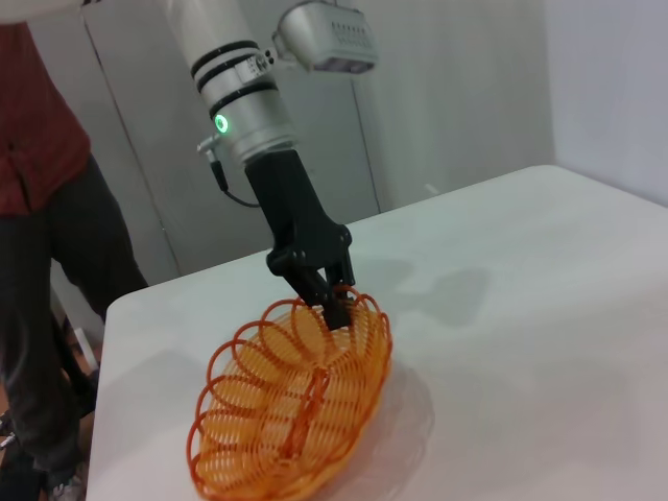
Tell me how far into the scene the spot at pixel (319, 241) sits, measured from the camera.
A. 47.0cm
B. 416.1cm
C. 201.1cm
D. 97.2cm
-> A
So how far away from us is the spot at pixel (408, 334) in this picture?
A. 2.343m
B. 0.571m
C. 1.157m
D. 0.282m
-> B
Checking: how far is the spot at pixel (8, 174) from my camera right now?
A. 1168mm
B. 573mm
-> A
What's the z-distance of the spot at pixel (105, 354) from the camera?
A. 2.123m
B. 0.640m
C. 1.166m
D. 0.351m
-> B
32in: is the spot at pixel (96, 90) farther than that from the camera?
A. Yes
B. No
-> A
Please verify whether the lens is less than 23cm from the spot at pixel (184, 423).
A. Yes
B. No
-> B
